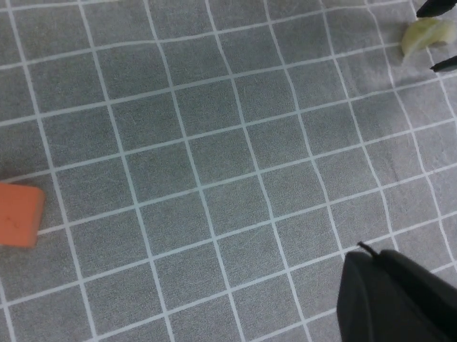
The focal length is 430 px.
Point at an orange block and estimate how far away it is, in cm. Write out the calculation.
Pixel: (4, 220)
Edge pixels: (0, 244), (9, 183)
Span in the image = √((9 − 0)² + (244 − 183)²) = 62 px
Physical span ≈ 3.6 cm
Distance = focal length × physical span / span in the image = 430 × 3.6 / 62 = 25.0 cm
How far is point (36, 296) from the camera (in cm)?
28.4
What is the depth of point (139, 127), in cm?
31.8
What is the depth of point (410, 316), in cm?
8.7
